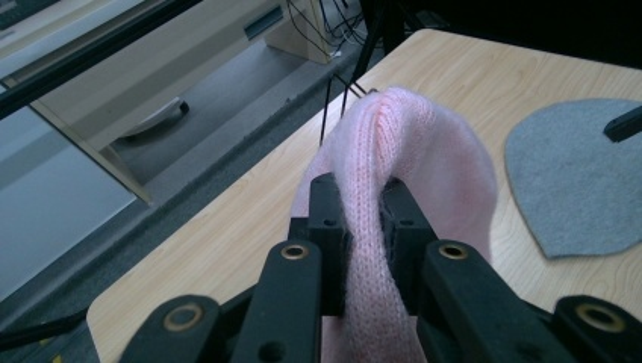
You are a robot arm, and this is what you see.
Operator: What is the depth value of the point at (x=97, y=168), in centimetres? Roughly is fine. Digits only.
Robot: 125
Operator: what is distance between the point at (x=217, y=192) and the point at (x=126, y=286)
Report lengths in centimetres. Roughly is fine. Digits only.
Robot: 94
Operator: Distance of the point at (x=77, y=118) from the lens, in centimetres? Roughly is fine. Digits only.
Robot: 116
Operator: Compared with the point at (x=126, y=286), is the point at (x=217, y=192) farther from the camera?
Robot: yes
